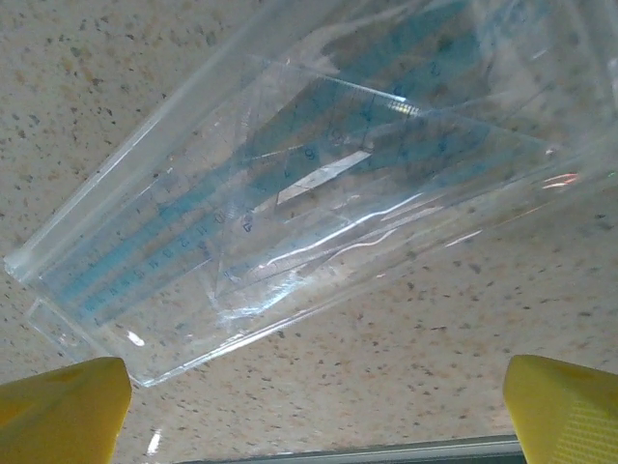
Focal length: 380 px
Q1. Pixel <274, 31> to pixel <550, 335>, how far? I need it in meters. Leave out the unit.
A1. 0.131

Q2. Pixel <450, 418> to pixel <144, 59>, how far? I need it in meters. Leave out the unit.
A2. 0.177

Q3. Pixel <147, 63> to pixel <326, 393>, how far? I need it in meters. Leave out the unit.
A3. 0.147

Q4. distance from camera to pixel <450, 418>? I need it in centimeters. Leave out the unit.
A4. 16.0

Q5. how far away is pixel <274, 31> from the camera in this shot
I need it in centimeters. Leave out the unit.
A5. 10.0

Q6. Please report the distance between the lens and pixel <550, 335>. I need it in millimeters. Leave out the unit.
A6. 129

